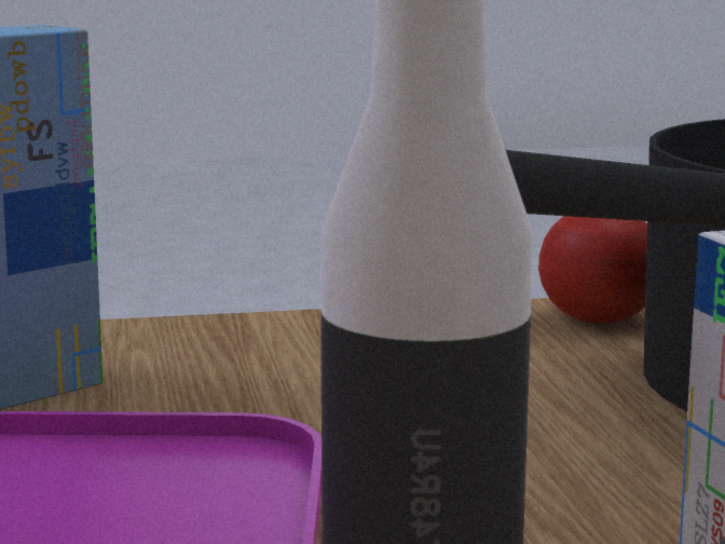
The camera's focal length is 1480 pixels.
How much farther away does the point at [301, 314] sit than the point at [23, 384] (cm)? -> around 14.7 centimetres
Nearer to camera: the point at [200, 536], or the point at [279, 352]? -> the point at [200, 536]
the depth at the point at [343, 371] (cm)? -> around 40.9 centimetres
Quick one: depth of the point at [81, 477] (cm)? -> around 59.3 centimetres
What distance is the point at [588, 284] from the camera at (cm)? -> around 78.4 centimetres
How far is it from the point at [343, 371] over to the point at [200, 536] (cm)? -> around 15.7 centimetres
Say how far the point at [588, 284] is from the point at [81, 477]. [cm] -> around 31.1 centimetres
